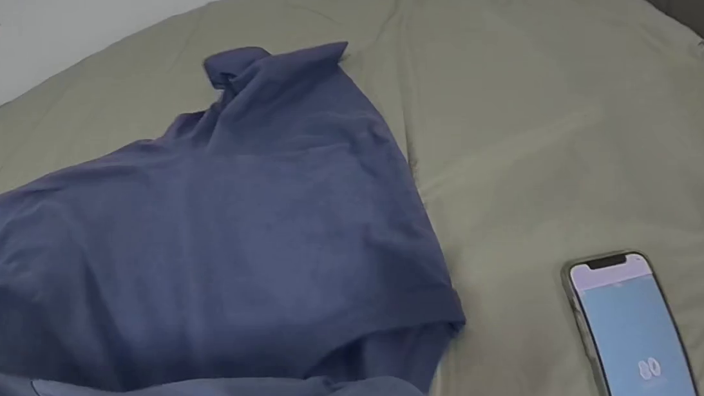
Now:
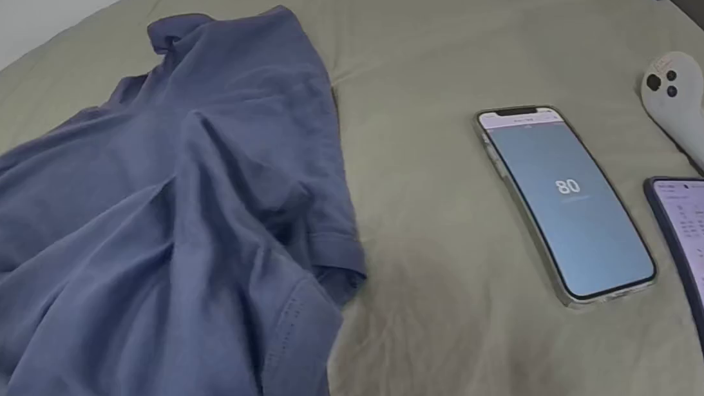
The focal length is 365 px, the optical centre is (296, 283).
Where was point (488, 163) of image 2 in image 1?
[576, 334]
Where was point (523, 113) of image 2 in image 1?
[614, 264]
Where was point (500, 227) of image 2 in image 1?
out of view
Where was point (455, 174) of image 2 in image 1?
[544, 354]
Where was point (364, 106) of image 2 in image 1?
[447, 246]
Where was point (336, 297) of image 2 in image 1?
out of view
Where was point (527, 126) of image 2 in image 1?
[617, 285]
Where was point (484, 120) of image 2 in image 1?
[576, 275]
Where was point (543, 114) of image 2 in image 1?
[632, 264]
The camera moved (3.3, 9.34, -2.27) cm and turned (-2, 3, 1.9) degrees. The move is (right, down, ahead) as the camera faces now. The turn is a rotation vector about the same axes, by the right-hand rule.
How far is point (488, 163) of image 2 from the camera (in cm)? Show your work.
Same point in image 1: (576, 334)
Lens distortion: too large to triangulate
Estimated depth ≈ 19.8 cm
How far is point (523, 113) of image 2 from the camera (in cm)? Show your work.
Same point in image 1: (614, 264)
Lens distortion: too large to triangulate
Estimated depth ≈ 20.8 cm
